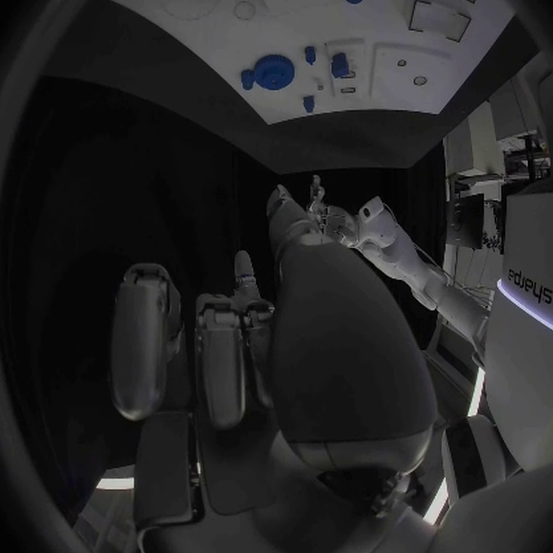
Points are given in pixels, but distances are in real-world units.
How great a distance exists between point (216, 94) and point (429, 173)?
1.56 meters

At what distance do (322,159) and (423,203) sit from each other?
1.07 m

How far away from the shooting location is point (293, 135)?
422mm

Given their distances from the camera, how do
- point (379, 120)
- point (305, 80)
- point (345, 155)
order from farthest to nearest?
point (345, 155)
point (379, 120)
point (305, 80)

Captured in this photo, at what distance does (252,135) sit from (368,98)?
0.952 ft

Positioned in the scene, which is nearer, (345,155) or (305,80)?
(305,80)

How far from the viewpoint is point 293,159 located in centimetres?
58.9

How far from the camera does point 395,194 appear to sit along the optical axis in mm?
1076

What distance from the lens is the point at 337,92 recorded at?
0.23 m

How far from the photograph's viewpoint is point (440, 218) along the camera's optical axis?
1.00 meters

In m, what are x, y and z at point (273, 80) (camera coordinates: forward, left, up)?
(0.205, 0.007, 0.235)

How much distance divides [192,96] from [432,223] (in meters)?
1.57

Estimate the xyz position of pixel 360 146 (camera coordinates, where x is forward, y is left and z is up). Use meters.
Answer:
(0.451, -0.251, 0.319)

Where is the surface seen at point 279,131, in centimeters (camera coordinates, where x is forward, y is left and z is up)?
(40.1, -0.4, 29.7)

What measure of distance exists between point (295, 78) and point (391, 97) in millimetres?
177

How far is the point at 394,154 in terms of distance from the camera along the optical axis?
452mm

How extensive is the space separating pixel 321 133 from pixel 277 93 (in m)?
0.19

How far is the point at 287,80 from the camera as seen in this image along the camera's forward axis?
0.21 m

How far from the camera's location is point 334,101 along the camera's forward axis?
26.9 centimetres

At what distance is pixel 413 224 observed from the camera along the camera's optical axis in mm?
1079

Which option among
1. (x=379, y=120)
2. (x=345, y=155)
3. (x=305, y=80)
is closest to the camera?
(x=305, y=80)
